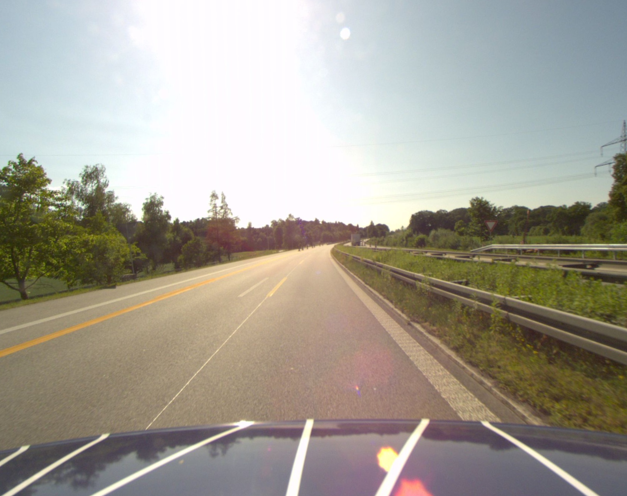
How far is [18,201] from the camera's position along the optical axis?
1407 centimetres

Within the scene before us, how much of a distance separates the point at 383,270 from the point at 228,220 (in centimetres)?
3522

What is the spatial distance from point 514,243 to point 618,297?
1210 inches

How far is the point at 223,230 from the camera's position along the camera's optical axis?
44.1m

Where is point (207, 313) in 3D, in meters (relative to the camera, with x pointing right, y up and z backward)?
(-2.63, -1.61, -8.37)

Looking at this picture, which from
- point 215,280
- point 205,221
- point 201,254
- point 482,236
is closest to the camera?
point 215,280

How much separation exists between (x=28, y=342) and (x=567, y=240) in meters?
30.7

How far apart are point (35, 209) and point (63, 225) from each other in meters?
2.55

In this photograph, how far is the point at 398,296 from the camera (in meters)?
8.65

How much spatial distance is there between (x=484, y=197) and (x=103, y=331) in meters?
42.7

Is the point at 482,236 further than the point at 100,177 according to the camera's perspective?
No

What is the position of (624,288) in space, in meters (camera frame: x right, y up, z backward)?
(3.72, -0.49, -4.12)

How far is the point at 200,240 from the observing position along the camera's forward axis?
123 ft

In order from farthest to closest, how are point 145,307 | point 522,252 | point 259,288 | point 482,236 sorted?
1. point 482,236
2. point 522,252
3. point 259,288
4. point 145,307

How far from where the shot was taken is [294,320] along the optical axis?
24.7 feet

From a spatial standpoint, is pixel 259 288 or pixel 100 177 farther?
pixel 100 177

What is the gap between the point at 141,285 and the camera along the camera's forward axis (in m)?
15.6

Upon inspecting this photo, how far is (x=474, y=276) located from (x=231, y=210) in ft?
151

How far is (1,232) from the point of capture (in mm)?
13479

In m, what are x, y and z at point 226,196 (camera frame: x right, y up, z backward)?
(-12.61, 7.35, -48.97)

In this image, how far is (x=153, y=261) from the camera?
6544 cm

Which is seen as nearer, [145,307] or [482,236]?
[145,307]

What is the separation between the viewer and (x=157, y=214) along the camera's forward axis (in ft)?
206
